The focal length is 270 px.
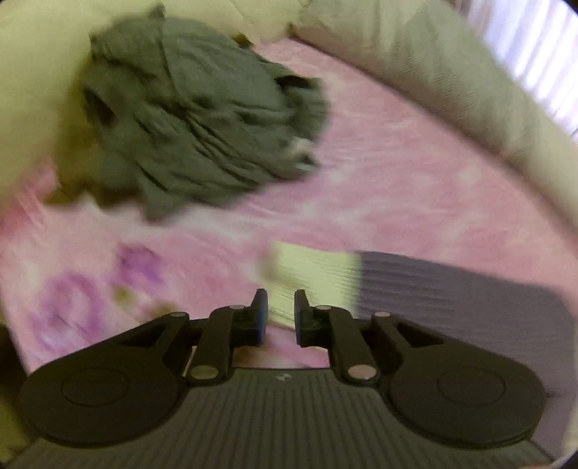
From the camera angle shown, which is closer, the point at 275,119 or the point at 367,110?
the point at 275,119

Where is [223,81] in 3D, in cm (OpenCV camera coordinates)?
(-5.7, -14.0, 22.0)

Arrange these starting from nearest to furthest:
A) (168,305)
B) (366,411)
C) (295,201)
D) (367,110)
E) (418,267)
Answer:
(366,411) → (168,305) → (418,267) → (295,201) → (367,110)

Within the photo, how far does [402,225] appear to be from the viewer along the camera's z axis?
288mm

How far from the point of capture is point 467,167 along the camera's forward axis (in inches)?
14.92

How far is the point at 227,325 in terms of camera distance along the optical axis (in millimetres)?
85

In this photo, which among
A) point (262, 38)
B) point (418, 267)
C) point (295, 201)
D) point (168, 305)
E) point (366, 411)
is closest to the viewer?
point (366, 411)

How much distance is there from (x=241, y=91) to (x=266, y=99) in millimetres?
28

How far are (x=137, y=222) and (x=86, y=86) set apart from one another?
0.538 feet

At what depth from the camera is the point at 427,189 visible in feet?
1.081

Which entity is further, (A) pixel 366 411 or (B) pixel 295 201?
(B) pixel 295 201

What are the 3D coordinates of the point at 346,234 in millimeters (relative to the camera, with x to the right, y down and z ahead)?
(64, 4, 272)

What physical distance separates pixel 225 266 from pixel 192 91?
16.3 centimetres

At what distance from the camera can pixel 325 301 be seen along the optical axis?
22.1 cm

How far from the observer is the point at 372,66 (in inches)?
18.90

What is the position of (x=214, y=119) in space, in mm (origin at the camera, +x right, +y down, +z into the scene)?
(-64, -103, 228)

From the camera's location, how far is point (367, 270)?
9.38 inches

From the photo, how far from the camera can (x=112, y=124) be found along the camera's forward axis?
0.211m

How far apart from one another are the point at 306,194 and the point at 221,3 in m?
0.442

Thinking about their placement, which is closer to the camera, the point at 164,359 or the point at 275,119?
the point at 164,359

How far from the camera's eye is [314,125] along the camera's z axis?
13.39 inches

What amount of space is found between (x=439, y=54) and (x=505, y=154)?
0.243 meters

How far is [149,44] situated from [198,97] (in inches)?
3.31
